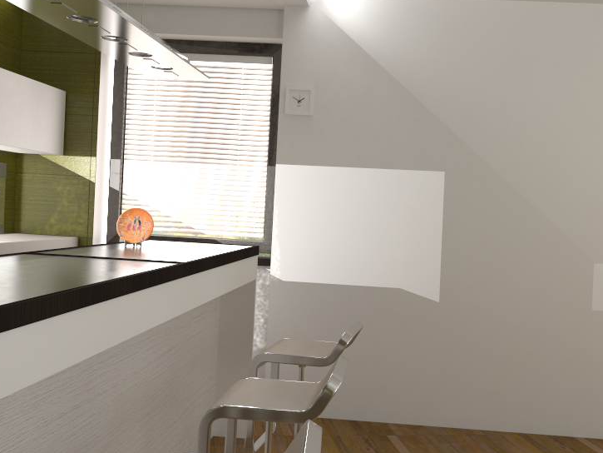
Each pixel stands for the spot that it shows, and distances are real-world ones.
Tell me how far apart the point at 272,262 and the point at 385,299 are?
78 cm

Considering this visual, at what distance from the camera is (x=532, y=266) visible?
4631 mm

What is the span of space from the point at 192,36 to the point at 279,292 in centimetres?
182

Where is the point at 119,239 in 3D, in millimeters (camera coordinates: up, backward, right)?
(-91, -5257, -1272)

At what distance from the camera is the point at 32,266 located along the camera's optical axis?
8.04 feet

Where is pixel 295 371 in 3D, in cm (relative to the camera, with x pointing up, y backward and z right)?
(-95, -484, -4)

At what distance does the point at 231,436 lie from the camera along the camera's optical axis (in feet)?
8.89

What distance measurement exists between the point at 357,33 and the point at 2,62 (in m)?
2.31

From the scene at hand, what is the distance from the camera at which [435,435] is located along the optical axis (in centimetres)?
455

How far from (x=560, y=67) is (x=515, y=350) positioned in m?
1.82

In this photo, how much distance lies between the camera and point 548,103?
181 inches

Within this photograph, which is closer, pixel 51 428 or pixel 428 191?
pixel 51 428

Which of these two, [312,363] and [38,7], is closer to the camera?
[38,7]

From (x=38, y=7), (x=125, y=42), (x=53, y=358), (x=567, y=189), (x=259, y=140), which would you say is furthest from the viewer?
(x=259, y=140)

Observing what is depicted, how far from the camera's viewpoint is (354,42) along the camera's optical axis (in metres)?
4.75

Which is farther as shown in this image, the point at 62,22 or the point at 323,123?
the point at 323,123

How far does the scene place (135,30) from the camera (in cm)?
276

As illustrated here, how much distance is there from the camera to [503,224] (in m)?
4.65

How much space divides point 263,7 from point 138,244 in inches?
79.1

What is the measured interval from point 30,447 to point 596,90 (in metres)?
3.87

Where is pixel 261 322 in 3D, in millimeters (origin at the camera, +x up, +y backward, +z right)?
(-647, -4982, -267)

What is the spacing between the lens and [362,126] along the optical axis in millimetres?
4757

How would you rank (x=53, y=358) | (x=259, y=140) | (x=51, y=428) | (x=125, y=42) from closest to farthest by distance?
(x=53, y=358), (x=51, y=428), (x=125, y=42), (x=259, y=140)
